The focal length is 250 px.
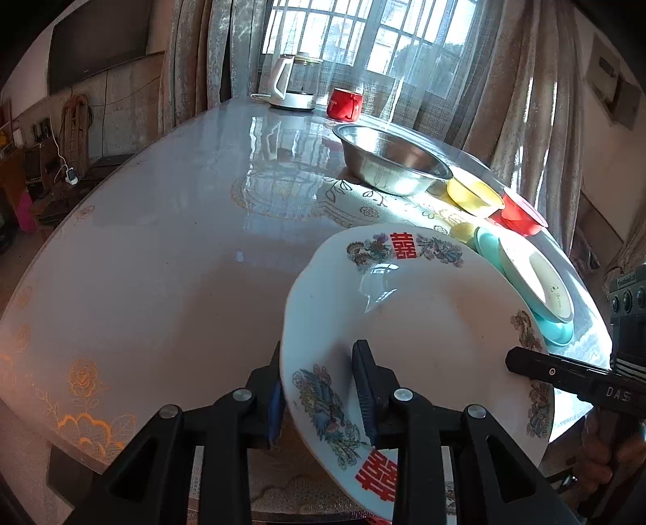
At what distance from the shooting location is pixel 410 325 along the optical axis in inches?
6.19

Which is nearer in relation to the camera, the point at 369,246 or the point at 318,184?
the point at 369,246

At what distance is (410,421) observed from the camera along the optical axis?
64 millimetres

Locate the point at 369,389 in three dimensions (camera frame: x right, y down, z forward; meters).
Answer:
(0.017, 0.038, 0.082)

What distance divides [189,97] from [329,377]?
1.30 metres

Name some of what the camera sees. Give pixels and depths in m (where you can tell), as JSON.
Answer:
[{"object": "white plate", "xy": [424, 322], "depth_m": 0.161}, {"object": "red cup", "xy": [342, 106], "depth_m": 0.525}, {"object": "kettle", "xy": [289, 88]}, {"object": "round table", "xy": [160, 262], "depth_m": 0.159}]

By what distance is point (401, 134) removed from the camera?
624 millimetres

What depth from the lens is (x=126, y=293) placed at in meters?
0.14

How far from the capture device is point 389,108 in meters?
0.90

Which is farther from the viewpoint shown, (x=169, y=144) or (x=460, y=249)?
(x=169, y=144)

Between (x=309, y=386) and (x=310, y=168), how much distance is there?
0.938 ft

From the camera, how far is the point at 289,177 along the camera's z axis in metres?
0.28

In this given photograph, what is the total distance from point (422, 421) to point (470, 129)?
1290 mm

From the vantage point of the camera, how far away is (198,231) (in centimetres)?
18.8

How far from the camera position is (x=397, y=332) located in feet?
0.50

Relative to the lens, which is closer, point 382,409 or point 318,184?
point 382,409

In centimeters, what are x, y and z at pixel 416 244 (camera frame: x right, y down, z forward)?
(7.2, -2.8, 17.5)

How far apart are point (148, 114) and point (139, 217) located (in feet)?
4.36
